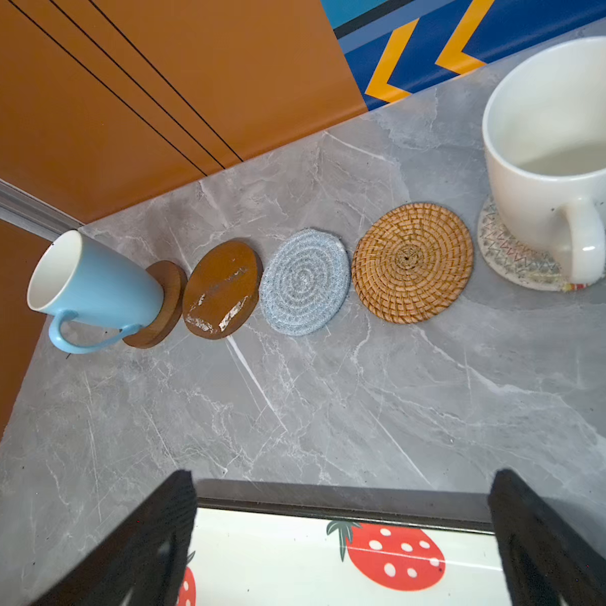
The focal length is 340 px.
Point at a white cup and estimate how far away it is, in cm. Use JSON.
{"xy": [582, 110], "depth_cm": 19.9}
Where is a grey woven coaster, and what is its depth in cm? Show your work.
Location: (306, 281)
Opposite edges: (288, 334), (322, 231)
Span in pixels = √((322 - 288)² + (334 - 231)²) = 108 px
Real span ≈ 10.4 cm
Depth = focal length × real span / span in pixels = 340 × 10.4 / 108 = 32.7 cm
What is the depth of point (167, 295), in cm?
41.8
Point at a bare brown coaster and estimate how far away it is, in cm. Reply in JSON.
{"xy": [222, 287], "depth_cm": 38.0}
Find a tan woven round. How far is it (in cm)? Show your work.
Location: (414, 255)
Opposite edges: (368, 308), (458, 217)
Span in pixels = √((458 - 368)² + (308 - 217)²) = 128 px
Real span ≈ 10.6 cm
Depth = focal length × real span / span in pixels = 340 × 10.6 / 128 = 28.2 cm
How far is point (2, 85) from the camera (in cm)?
41.0
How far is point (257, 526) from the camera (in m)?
0.269
